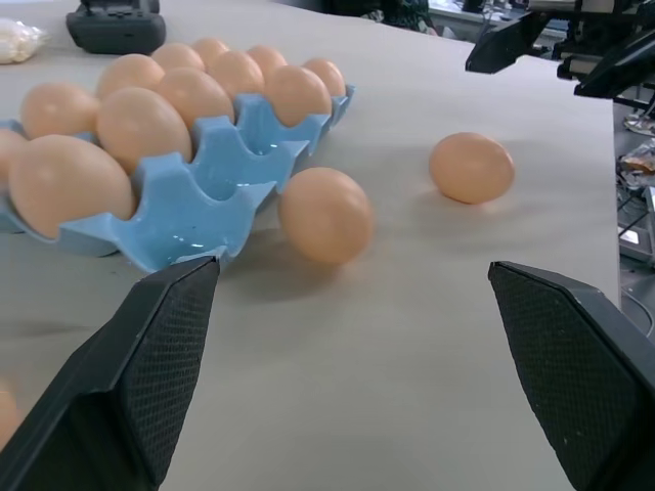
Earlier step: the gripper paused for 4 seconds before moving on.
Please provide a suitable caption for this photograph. A robotic gripper is positioned near eggs on a pale tabletop.
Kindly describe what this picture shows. Two dark gripper fingers frame a pale table on which a light blue carton holds several brown eggs, with other eggs lying loose on the surface.
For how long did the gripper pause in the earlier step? The gripper paused for 4 seconds.
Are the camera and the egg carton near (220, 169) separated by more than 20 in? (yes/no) no
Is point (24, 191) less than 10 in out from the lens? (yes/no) yes
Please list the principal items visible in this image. Brown eggs, blue egg carton, black gripper fingers, pale table
